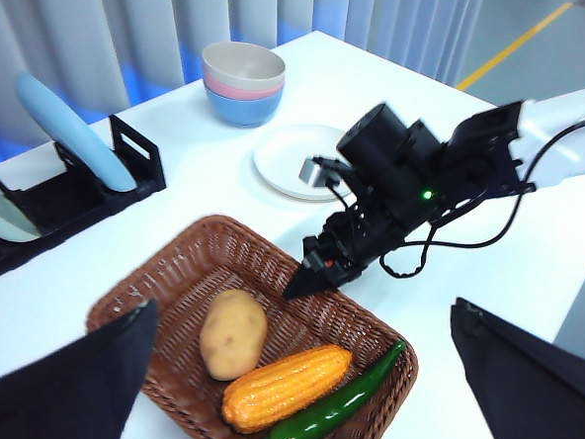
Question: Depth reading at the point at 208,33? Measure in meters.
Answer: Its depth is about 0.928 m.

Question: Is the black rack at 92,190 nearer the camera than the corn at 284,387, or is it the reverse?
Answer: That would be the corn.

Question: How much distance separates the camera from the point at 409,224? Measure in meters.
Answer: The point at 409,224 sits about 0.406 m away.

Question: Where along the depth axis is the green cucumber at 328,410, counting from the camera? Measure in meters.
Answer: I'd estimate 0.433 m.

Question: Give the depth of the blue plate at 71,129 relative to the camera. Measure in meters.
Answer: Roughly 0.540 m from the viewpoint.

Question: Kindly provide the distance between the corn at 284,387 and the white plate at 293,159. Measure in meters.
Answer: Looks like 0.444 m.

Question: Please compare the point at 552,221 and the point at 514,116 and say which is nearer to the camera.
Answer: The point at 514,116, by the look of it.

